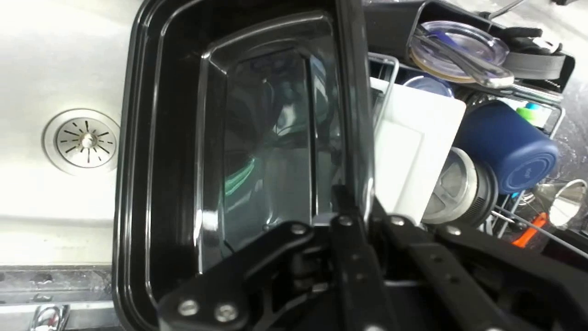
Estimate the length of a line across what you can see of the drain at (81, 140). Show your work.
Real size ~ 10.5 cm
Edge pixels: (81, 109), (81, 174)
Size in the image = 174 - 109 = 65 px
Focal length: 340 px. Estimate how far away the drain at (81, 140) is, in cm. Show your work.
Depth = focal length * real size / size in the image = 340 * 10.5 / 65 = 54.9 cm
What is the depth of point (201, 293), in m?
0.088
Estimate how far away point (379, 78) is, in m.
0.347
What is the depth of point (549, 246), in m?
0.954
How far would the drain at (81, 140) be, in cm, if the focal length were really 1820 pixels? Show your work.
Depth = focal length * real size / size in the image = 1820 * 10.5 / 65 = 294.0 cm
